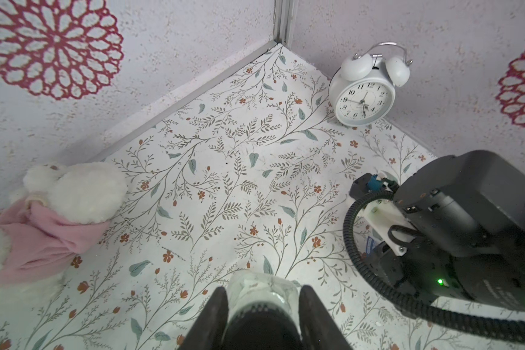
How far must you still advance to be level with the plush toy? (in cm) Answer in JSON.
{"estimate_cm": 13.7}
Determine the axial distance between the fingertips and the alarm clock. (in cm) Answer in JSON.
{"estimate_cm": 32.7}
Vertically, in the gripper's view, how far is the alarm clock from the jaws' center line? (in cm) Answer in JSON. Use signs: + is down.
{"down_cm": -5.4}
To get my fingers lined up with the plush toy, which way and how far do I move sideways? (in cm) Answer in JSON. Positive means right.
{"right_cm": -25.7}
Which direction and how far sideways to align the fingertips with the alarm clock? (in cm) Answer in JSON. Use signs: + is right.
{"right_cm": 17.2}
